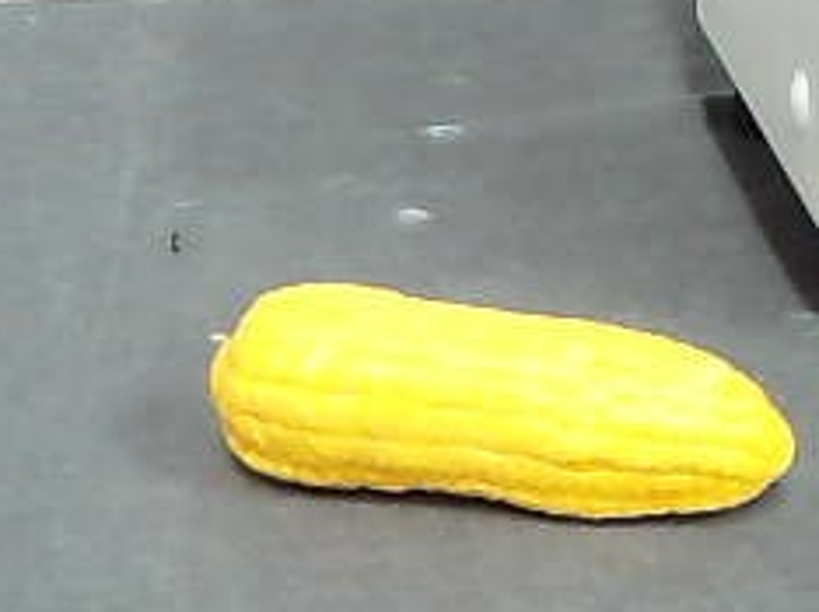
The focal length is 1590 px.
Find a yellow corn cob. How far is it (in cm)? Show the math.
Location: (344, 386)
Opposite edges: (211, 370), (791, 439)
Apparent span = √((791 − 211)² + (439 − 370)²) = 584 px
Physical span ≈ 13.4 cm
Distance = focal length × physical span / apparent span = 1590 × 13.4 / 584 = 36.5 cm
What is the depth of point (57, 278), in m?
0.48
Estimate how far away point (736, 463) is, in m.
0.35
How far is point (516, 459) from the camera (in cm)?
35.3
